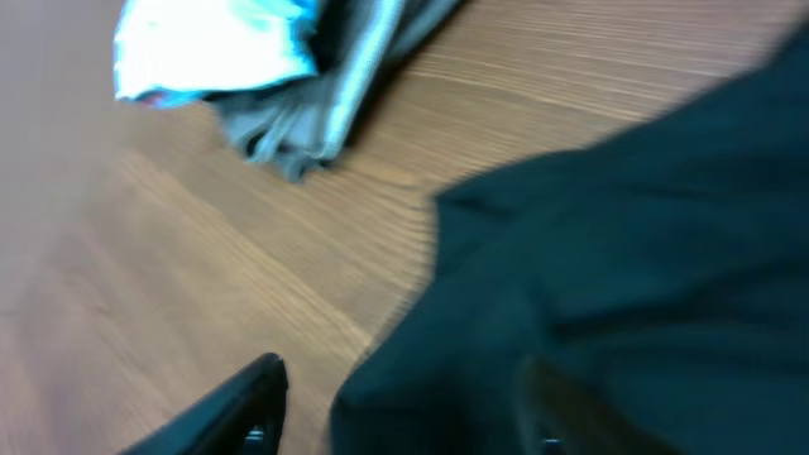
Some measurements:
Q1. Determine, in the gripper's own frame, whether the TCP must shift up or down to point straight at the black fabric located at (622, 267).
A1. Down.

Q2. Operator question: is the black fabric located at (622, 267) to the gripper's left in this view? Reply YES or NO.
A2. NO.

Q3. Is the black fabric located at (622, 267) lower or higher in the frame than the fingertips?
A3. Higher.

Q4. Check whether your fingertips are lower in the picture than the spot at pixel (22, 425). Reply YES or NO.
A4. NO.

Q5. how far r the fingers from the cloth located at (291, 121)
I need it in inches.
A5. 11.4 in.

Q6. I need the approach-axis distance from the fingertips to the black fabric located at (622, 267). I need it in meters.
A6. 0.137 m.

